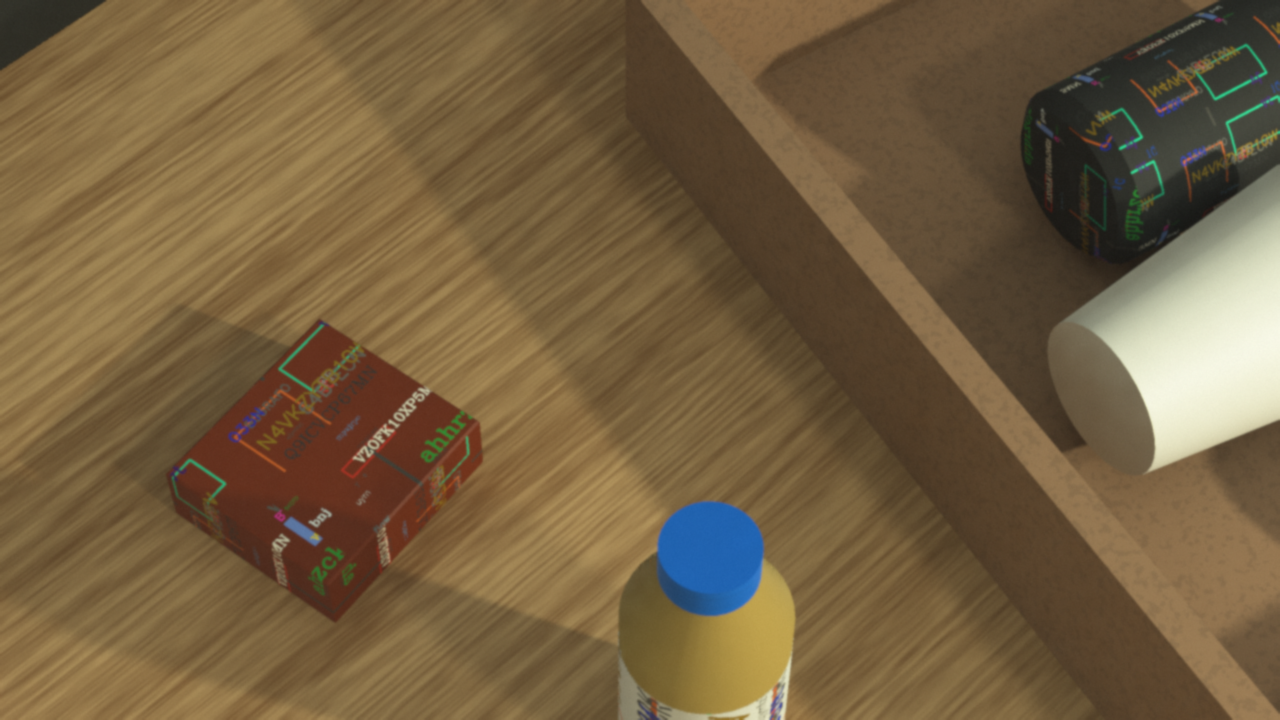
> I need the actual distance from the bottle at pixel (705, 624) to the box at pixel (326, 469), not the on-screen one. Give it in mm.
182 mm
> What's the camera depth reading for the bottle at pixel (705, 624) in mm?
765 mm
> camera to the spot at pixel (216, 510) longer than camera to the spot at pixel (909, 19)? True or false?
false
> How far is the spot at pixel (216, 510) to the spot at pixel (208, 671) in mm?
53 mm
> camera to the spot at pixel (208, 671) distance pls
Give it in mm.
882 mm
